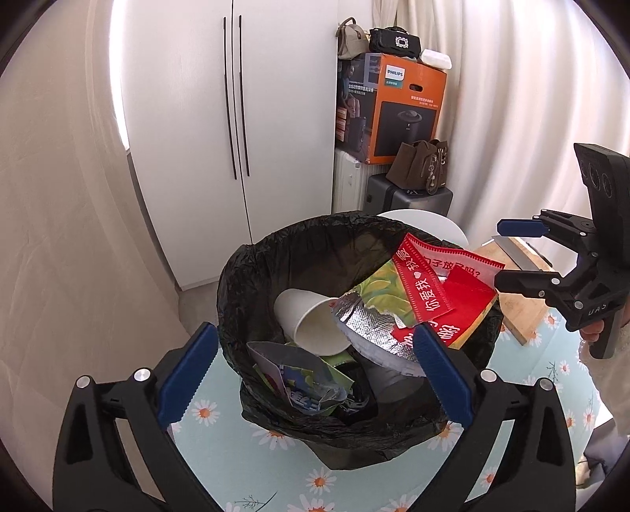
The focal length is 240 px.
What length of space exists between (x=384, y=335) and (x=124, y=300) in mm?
732

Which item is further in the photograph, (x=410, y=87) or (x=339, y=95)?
(x=339, y=95)

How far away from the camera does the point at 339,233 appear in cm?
29.4

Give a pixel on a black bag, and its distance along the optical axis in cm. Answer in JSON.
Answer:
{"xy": [252, 276], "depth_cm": 23.7}

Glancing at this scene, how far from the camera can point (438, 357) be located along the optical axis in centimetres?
8.3

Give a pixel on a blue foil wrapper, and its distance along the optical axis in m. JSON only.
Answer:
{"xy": [299, 378], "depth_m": 0.175}

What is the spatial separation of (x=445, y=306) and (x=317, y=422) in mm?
112

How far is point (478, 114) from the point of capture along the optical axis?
2.552 ft

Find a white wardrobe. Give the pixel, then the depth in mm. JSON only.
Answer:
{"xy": [236, 118], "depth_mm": 905}

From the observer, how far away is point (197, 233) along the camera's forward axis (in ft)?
3.822

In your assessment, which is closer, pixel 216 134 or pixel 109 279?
pixel 109 279

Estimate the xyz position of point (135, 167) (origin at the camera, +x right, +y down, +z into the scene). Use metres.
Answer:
(-0.802, -0.394, 0.814)

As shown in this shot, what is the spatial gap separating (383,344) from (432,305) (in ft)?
0.149

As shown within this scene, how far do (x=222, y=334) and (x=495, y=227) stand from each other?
120.2 centimetres

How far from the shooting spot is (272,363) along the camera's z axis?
17.5 cm

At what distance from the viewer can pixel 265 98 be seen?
89.8 cm

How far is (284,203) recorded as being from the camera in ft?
4.223

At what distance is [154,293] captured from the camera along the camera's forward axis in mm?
808

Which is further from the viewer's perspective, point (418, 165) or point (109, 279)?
point (418, 165)

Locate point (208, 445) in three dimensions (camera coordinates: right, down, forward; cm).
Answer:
(-13.9, 24.5, 22.0)

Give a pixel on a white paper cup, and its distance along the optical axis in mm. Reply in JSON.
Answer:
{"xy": [311, 319], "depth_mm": 238}
